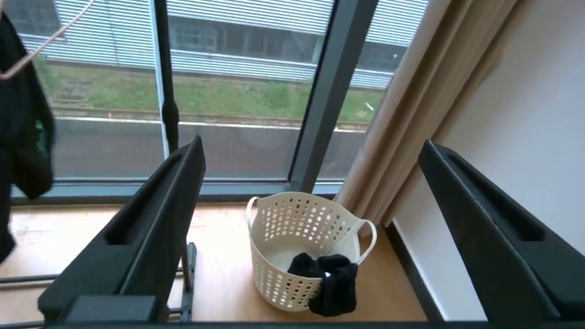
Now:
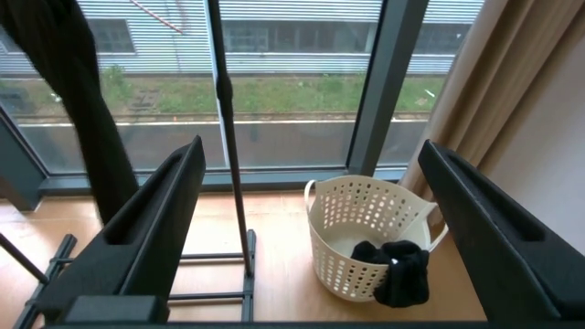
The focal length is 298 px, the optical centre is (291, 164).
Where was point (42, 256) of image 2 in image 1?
out of view
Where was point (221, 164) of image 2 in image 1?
hidden
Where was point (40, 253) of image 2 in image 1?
out of view
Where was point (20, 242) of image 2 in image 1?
out of view
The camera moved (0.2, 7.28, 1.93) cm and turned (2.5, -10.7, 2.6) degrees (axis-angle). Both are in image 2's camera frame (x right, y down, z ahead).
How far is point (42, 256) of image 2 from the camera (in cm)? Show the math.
Match in image 1: out of view, so can't triangulate
Estimated depth ≈ 105.5 cm
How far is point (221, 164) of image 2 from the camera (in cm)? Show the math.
Match in image 1: hidden, so can't triangulate
Estimated depth ≈ 137.4 cm
